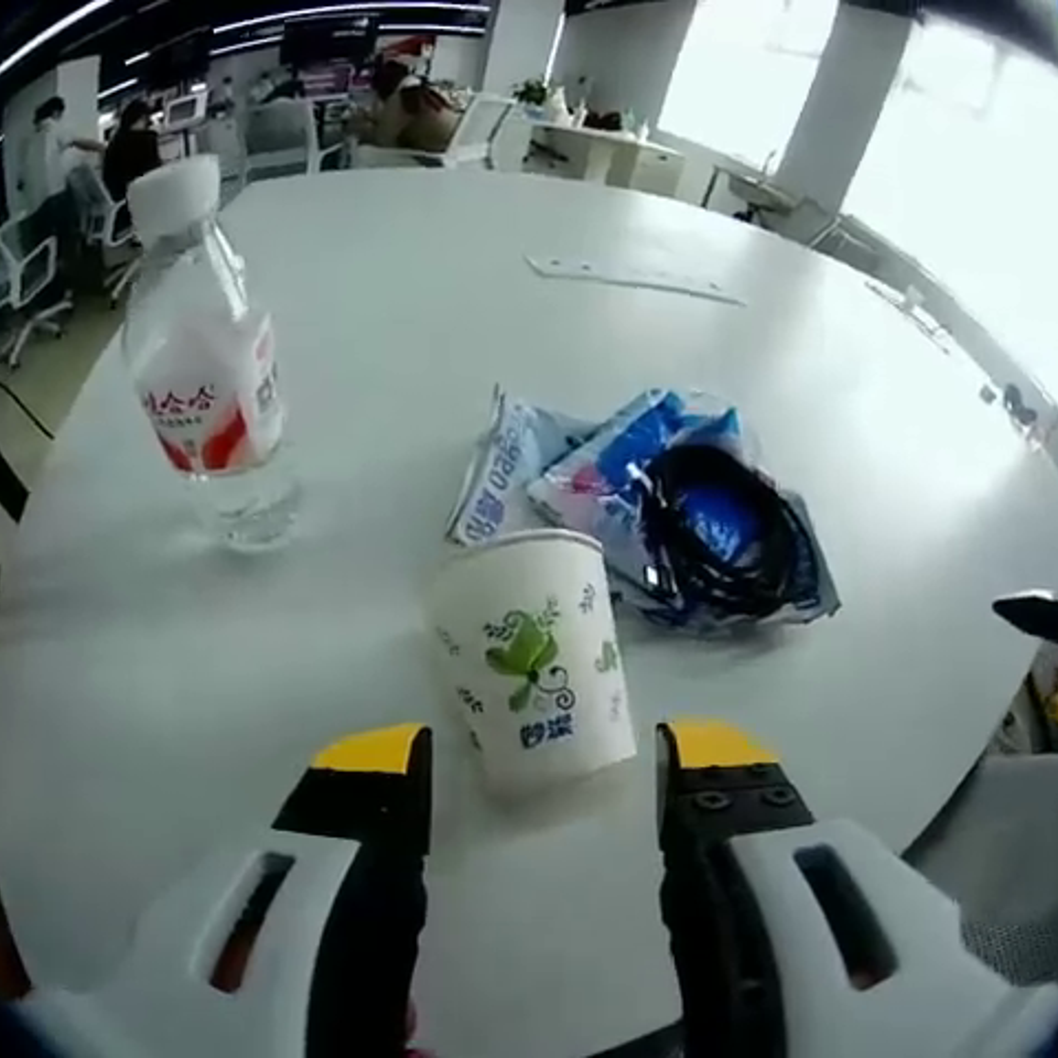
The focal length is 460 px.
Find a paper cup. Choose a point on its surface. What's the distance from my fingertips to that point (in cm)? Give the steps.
Where the fingertips would meet: pixel (536, 704), depth ≈ 12.4 cm
Paper cup: pixel (519, 607), depth ≈ 14.4 cm
Ahead = object depth - fingertip depth = 14.4 - 12.4 = 2.0 cm
Right of the fingertips ≈ -0.6 cm
Down from the fingertips ≈ -2.5 cm
Straight-line distance = √(ahead² + right² + down²) = √(2.0² + (-0.6)² + (-2.5)²) = 3.3 cm
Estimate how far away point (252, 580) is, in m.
0.185
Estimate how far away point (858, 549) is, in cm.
28.5
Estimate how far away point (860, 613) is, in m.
0.250
